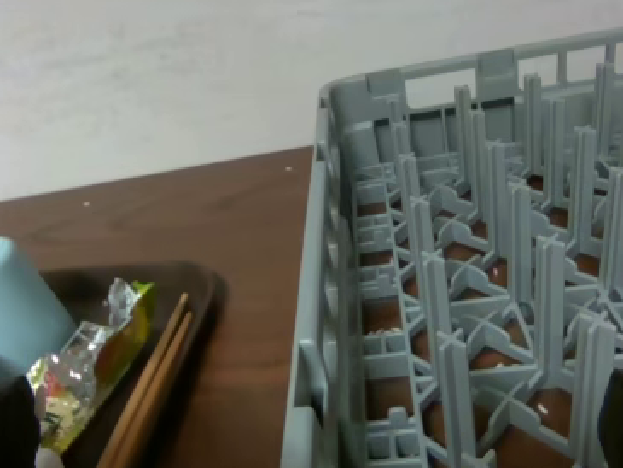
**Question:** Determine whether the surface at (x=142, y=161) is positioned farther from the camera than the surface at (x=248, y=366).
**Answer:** yep

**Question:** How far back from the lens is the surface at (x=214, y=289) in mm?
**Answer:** ~416 millimetres

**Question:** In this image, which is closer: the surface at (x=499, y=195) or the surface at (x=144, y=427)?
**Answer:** the surface at (x=144, y=427)

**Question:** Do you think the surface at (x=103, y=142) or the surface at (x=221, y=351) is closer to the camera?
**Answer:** the surface at (x=221, y=351)

